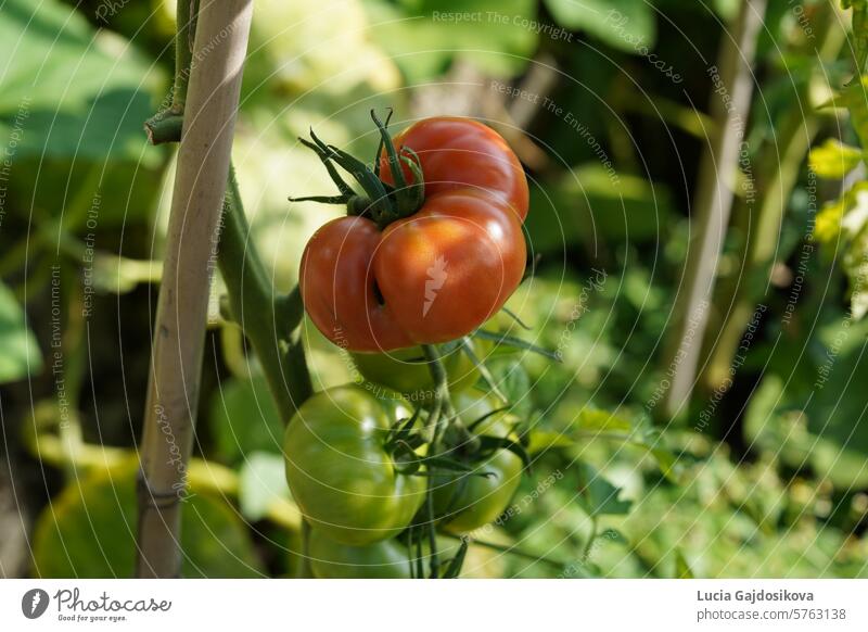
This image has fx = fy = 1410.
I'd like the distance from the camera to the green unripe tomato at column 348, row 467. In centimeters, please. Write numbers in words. fifty-three centimetres
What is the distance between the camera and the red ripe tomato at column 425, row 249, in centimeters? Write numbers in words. forty-nine centimetres
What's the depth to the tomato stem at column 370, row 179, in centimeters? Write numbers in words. forty-nine centimetres
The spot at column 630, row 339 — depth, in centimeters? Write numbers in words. one hundred fifteen centimetres
